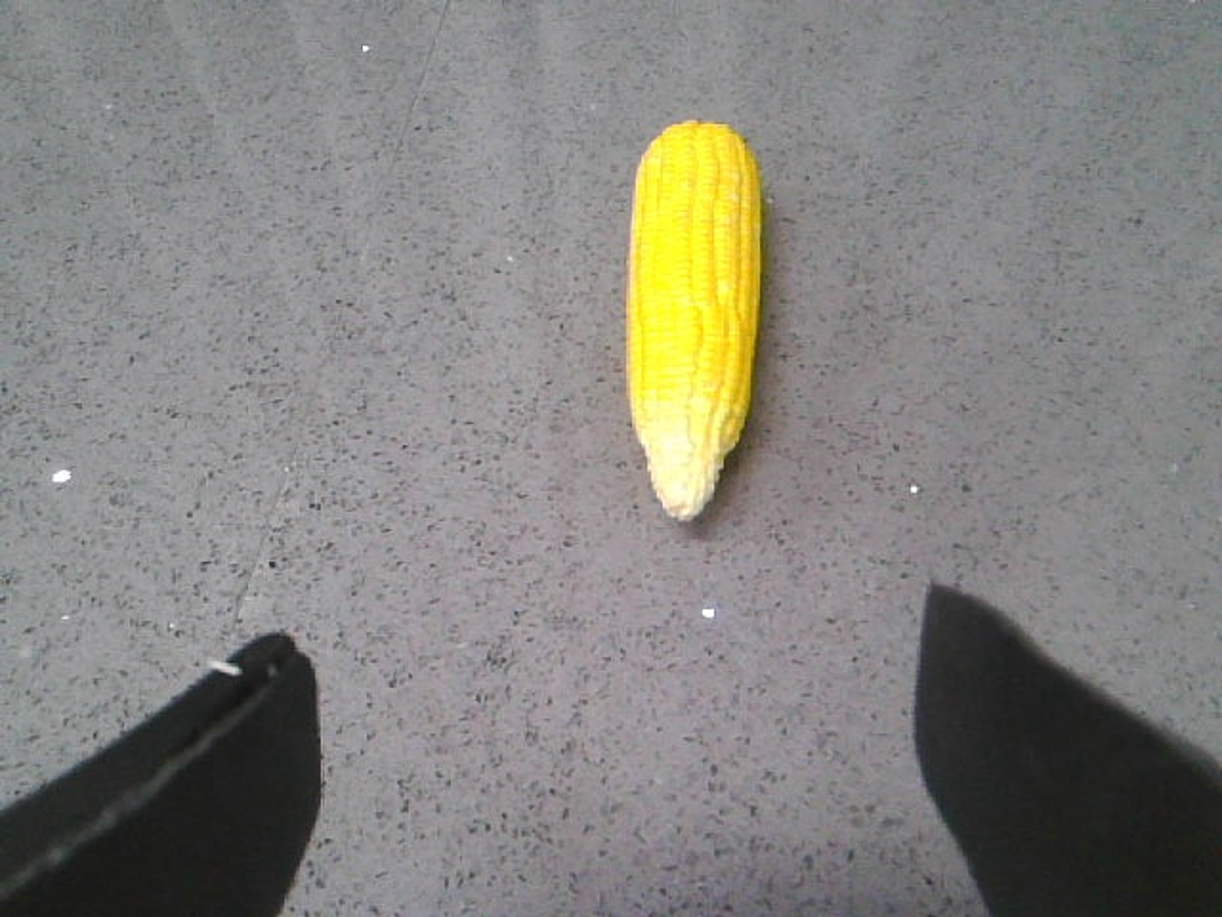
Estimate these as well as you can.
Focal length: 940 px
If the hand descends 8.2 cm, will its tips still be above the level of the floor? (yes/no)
yes

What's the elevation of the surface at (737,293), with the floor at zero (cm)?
3.9

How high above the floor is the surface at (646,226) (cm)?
4.0

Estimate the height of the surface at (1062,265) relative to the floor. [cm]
0.0

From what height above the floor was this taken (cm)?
26.6

